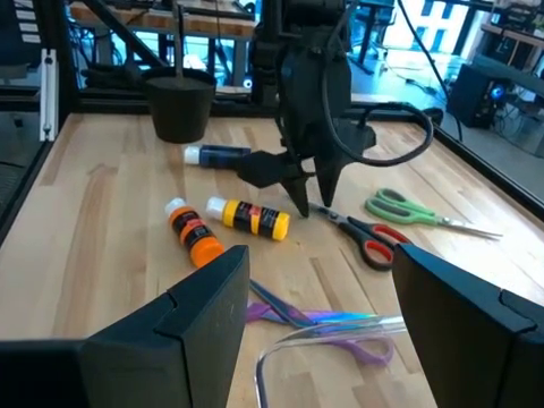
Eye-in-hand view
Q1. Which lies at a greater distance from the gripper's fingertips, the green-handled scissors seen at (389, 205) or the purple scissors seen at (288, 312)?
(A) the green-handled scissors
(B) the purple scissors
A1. A

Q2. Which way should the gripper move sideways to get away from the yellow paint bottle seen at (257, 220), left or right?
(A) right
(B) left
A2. A

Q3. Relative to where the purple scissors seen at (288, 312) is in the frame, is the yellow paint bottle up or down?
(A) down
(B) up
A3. B

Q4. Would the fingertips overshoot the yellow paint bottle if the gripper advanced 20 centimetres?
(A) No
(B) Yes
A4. A

